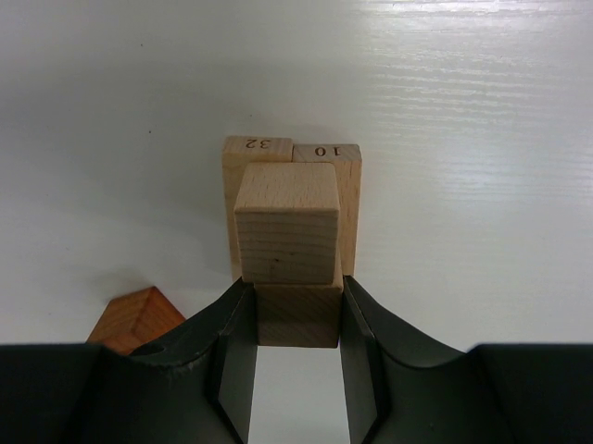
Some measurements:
distance the pale cube at pixel <285, 223> to the tan block at pixel <296, 319> (meters) = 0.039
distance the counter at pixel <463, 139> to the reddish-brown block at pixel <134, 319> (meters) = 0.161
distance the spot at pixel <389, 333> to the spot at pixel <56, 323> (meters) = 0.201
distance the spot at pixel <318, 34> to the spot at pixel <553, 176> (meters) = 0.106
distance the spot at pixel <457, 189> to the spot at pixel <464, 17> (meters) = 0.062
